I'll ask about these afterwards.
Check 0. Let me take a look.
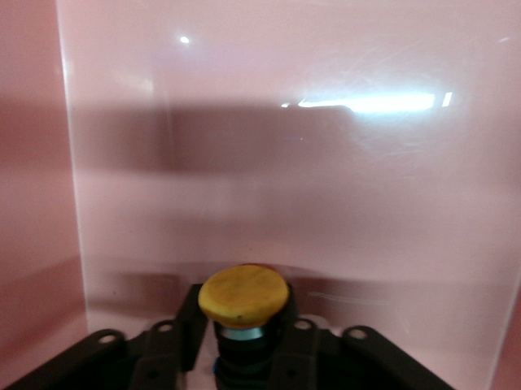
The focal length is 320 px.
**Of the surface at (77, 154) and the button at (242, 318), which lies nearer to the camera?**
The button at (242, 318)

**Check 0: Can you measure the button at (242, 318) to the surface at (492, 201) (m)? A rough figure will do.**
0.12 m

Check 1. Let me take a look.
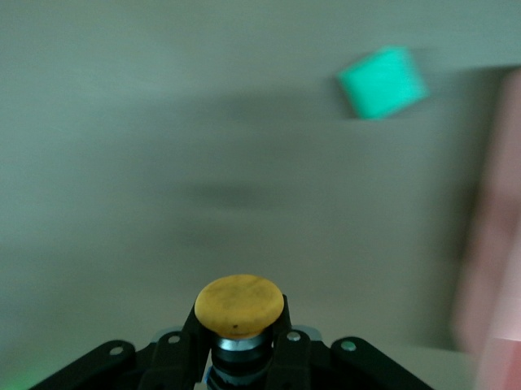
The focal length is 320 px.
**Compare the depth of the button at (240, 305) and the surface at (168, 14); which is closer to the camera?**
The button at (240, 305)

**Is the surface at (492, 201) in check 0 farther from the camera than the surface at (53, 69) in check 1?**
No

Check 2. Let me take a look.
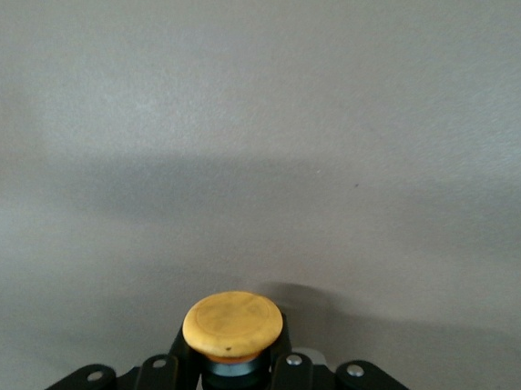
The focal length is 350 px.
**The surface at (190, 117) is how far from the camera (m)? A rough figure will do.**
0.18 m

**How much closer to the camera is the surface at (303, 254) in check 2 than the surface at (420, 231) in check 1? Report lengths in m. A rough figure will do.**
0.18 m

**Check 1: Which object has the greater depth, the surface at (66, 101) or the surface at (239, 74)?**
The surface at (66, 101)

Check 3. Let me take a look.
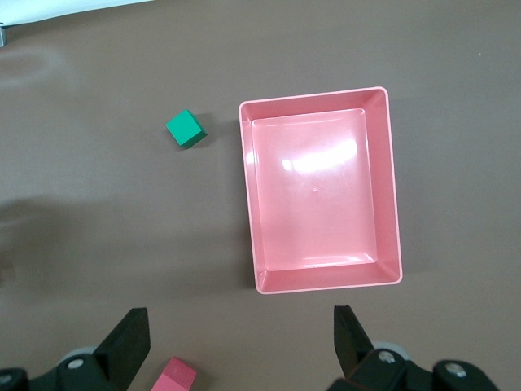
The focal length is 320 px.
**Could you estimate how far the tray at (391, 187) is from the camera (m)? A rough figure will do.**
0.52 m

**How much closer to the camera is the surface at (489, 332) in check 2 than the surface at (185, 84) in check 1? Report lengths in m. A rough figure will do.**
0.21 m

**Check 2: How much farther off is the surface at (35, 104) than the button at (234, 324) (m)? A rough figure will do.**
0.07 m

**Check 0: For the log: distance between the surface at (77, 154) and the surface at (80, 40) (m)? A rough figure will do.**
0.05 m

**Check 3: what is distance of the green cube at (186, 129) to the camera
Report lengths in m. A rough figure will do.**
0.57 m

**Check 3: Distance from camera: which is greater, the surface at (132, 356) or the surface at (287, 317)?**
The surface at (287, 317)

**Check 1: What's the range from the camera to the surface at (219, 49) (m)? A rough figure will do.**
0.34 m

